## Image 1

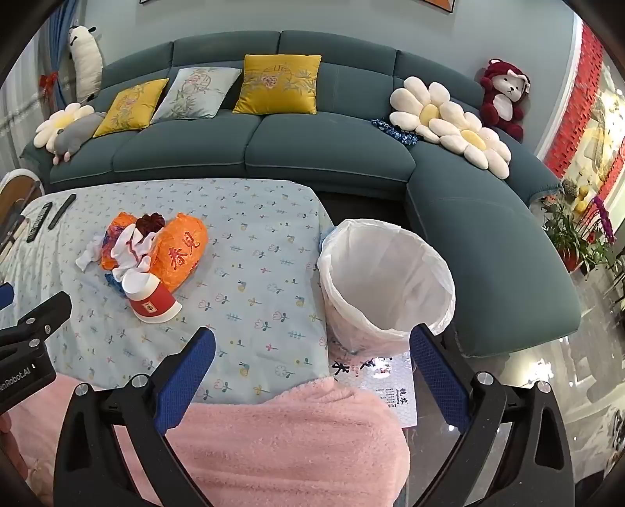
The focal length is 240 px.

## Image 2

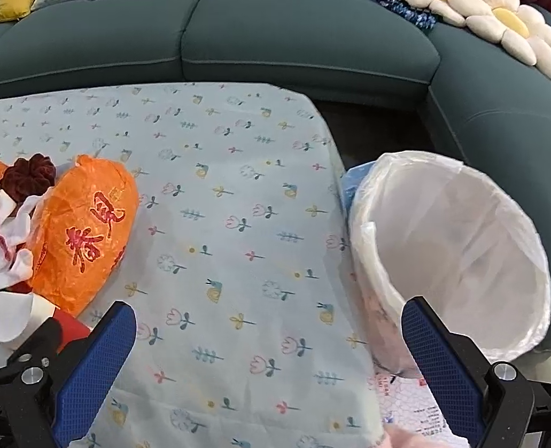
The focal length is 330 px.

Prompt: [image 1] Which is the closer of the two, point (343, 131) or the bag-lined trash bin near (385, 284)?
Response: the bag-lined trash bin near (385, 284)

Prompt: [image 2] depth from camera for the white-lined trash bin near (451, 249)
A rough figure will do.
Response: 431 mm

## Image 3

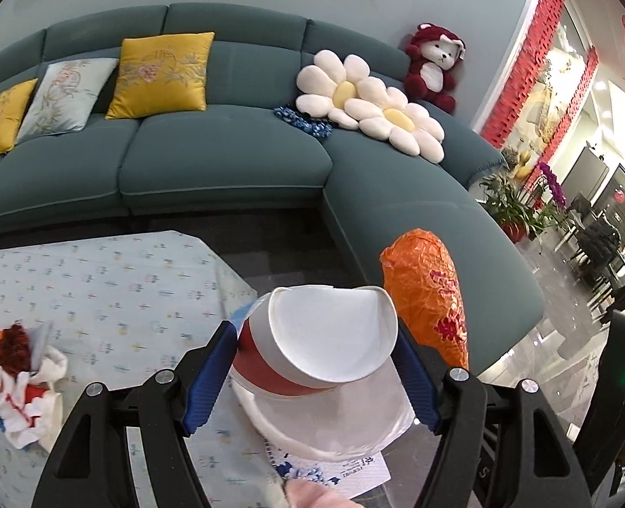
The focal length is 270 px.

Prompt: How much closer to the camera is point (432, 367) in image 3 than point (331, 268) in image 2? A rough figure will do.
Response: 220 mm

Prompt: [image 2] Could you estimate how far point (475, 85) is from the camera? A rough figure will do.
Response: 665 mm

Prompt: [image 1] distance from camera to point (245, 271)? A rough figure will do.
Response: 397 mm

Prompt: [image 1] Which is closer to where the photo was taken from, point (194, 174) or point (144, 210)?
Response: point (144, 210)

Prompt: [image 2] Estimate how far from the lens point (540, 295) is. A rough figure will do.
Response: 271 mm

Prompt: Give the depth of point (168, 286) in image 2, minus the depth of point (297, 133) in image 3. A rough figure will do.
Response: -629 mm

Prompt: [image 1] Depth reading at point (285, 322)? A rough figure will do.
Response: 347 mm

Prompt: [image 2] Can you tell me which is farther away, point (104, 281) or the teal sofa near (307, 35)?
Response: the teal sofa near (307, 35)

